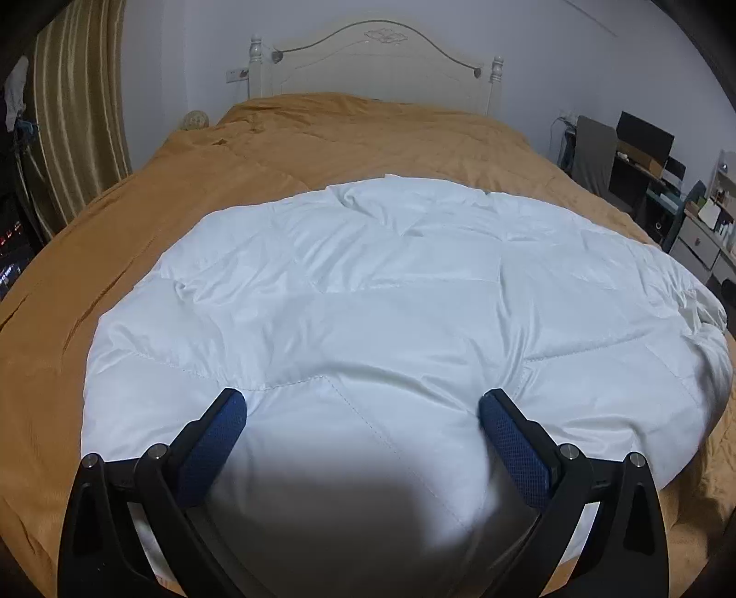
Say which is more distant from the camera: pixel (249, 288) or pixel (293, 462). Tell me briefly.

Pixel (249, 288), it's more distant.

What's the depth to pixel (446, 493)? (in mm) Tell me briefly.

93 millimeters or so.

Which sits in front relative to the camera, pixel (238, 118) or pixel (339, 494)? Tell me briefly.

Pixel (339, 494) is nearer.

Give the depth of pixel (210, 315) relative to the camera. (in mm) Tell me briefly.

About 145 millimeters from the camera.

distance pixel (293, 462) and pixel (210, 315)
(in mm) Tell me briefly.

They're about 94 millimeters apart.

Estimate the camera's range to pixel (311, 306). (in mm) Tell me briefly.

151 millimeters or so.

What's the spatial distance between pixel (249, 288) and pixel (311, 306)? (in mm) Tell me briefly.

About 41 millimeters.

